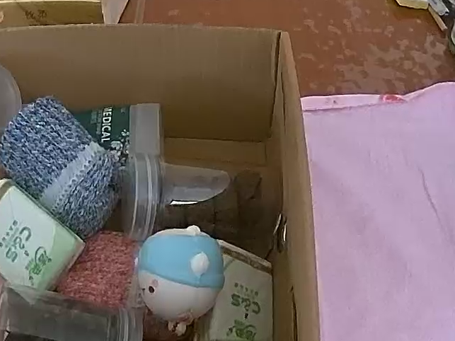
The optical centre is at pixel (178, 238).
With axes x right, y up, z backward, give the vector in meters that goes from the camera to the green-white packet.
(-0.085, 0.002, -0.294)

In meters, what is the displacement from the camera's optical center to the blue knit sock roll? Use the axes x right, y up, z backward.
(-0.067, 0.043, -0.300)

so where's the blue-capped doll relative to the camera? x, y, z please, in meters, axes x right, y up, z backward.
(0.006, -0.018, -0.257)

